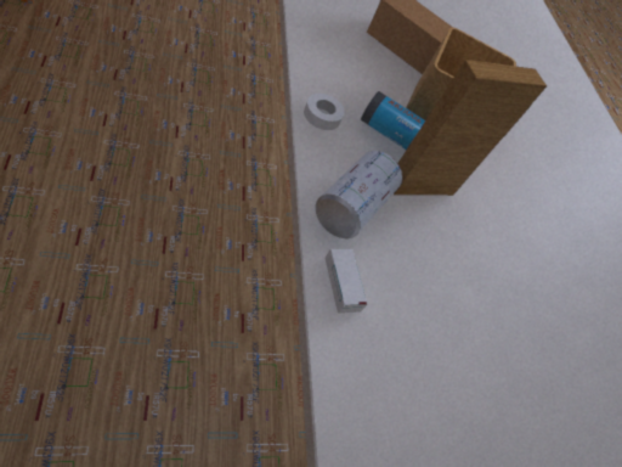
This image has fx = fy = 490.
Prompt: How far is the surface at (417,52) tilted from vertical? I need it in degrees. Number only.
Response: 0

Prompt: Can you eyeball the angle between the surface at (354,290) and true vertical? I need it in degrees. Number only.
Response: 90

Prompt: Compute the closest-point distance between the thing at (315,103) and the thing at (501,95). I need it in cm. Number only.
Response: 11.3

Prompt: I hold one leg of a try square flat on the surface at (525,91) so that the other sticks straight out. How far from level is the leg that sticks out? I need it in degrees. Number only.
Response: 0

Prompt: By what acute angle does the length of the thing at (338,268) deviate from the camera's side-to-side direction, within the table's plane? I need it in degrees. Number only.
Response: 79

